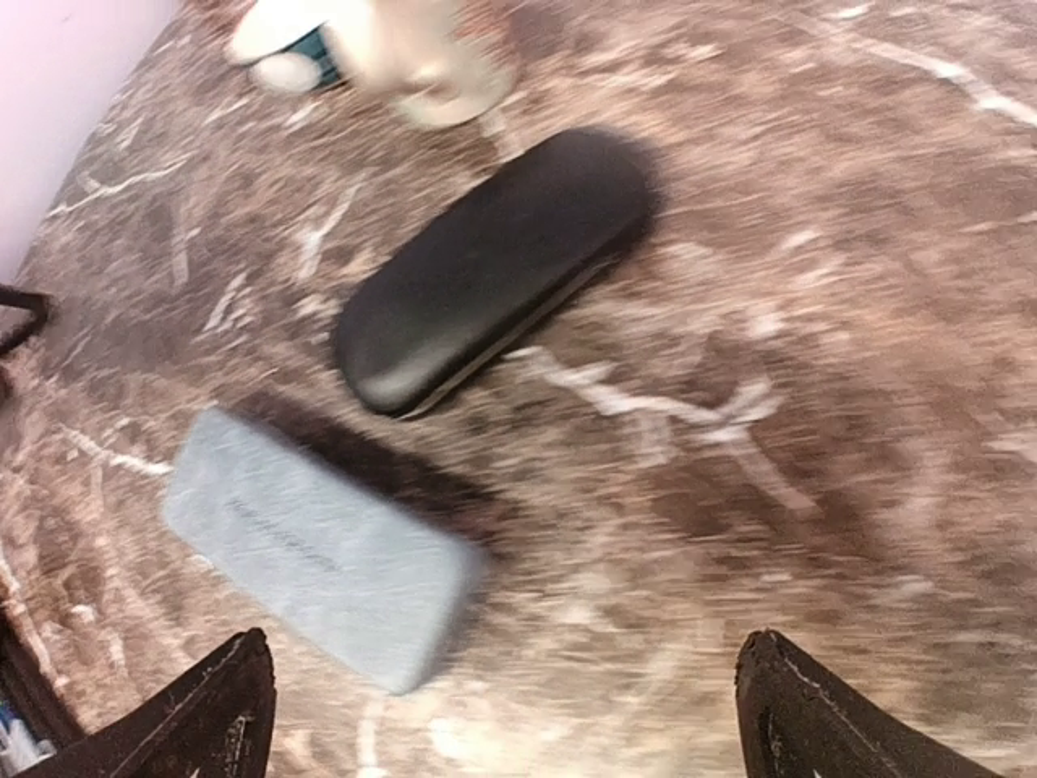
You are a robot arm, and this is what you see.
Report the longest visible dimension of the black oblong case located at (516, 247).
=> 15.5 cm, roughly.
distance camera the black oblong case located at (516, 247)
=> Depth: 21.1 cm.
